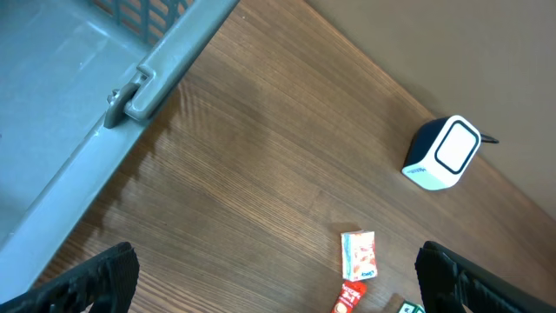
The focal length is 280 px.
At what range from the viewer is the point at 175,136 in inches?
15.29

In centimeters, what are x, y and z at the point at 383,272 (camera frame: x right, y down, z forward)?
(18.0, 19.9, 48.6)

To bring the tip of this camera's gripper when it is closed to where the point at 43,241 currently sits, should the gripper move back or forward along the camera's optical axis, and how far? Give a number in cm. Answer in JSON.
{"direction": "forward", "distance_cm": 9.5}

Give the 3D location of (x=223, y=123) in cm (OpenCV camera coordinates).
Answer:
(-8.3, -5.1, 41.8)

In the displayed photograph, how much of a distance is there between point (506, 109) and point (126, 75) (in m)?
0.629

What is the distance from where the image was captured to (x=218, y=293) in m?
0.380

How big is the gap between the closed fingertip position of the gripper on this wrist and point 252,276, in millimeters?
336

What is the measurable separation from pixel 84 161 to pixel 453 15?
1.631 feet

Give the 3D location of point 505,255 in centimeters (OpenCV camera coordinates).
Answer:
(49.6, 21.5, 61.4)

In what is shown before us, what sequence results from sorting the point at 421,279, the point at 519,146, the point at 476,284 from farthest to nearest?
1. the point at 519,146
2. the point at 421,279
3. the point at 476,284

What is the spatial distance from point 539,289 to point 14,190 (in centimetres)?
99.0

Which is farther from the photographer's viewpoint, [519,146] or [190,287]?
[519,146]

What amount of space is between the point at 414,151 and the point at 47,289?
0.556 metres

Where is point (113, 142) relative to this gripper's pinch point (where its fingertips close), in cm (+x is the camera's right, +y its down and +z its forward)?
(-12.2, -4.5, 11.2)

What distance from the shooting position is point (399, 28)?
0.469 meters

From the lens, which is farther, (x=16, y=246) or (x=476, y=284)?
(x=16, y=246)

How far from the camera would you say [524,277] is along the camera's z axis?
62.7cm

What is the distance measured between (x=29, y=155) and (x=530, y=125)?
0.775 m

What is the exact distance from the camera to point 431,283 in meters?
0.086

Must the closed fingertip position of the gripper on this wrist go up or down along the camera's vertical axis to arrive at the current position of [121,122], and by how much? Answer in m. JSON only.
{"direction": "up", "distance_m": 0.060}

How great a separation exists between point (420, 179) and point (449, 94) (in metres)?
0.172

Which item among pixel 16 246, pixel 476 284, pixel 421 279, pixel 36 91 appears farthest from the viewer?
pixel 36 91

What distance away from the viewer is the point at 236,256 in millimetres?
397

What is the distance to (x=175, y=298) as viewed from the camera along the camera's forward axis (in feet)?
1.181

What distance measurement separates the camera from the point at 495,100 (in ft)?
1.635

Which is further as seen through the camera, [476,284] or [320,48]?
[320,48]

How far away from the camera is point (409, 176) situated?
536mm
